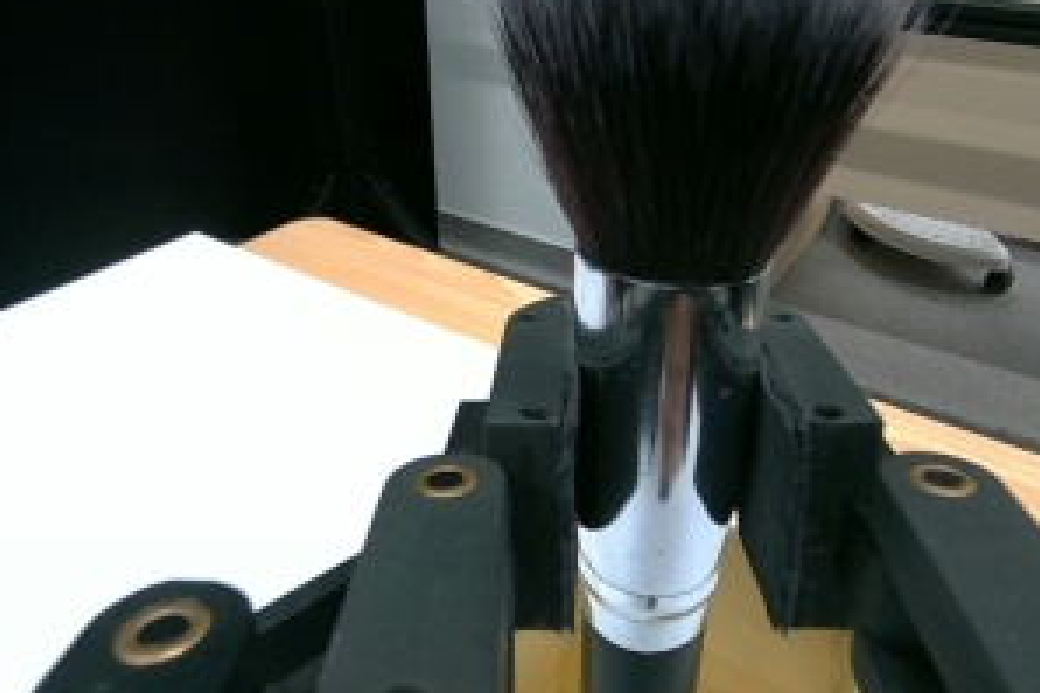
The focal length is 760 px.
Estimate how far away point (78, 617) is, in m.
0.266
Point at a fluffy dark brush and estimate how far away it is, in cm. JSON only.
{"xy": [705, 8], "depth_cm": 6.4}
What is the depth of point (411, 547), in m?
0.062
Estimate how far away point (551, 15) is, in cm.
6.8
